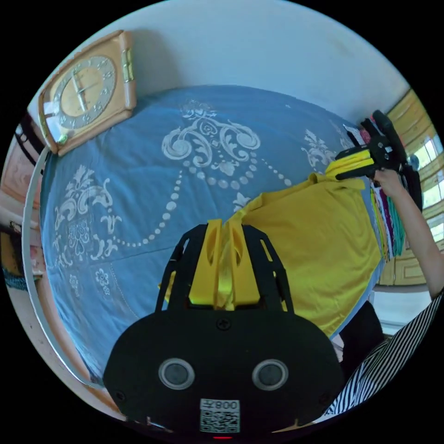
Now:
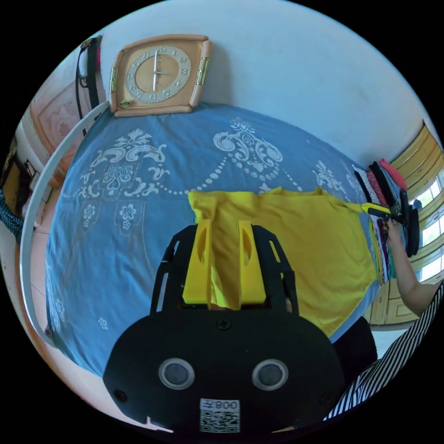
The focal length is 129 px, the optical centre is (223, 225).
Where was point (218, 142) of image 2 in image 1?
[168, 148]
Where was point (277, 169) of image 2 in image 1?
[255, 162]
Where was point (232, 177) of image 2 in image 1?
[194, 199]
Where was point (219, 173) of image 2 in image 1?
[177, 199]
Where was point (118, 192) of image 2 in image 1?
[85, 257]
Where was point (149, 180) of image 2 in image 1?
[106, 235]
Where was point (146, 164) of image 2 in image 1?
[97, 213]
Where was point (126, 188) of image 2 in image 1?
[90, 251]
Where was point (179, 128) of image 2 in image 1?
[121, 146]
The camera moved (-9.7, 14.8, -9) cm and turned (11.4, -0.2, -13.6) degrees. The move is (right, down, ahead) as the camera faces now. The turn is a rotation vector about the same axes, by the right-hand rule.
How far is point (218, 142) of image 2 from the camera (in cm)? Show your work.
Same point in image 1: (168, 148)
Lens distortion: too large to triangulate
Estimated depth ≈ 48.3 cm
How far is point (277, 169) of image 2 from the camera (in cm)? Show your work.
Same point in image 1: (255, 162)
Lens distortion: too large to triangulate
Estimated depth ≈ 50.5 cm
